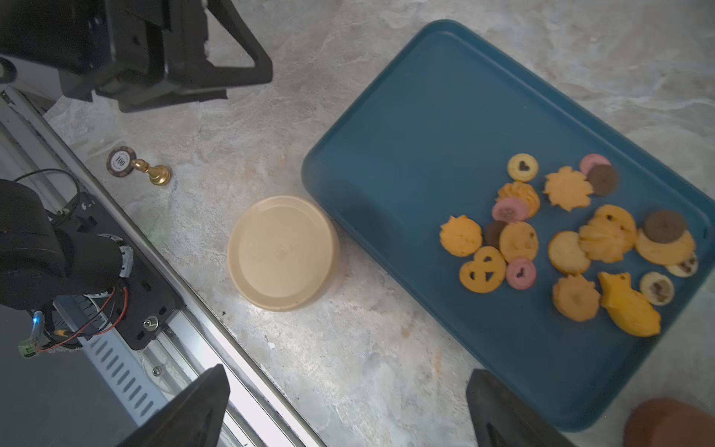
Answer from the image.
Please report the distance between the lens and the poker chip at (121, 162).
The depth is 13.2 inches.
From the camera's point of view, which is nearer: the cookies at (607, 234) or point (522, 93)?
The cookies at (607, 234) is nearer.
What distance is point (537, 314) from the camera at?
About 10.2 inches.
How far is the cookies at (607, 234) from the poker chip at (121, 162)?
22.5 inches or so.
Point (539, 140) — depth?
11.3 inches.
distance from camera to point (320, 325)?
Approximately 11.1 inches.
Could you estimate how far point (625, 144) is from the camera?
Somewhere near 10.7 inches.
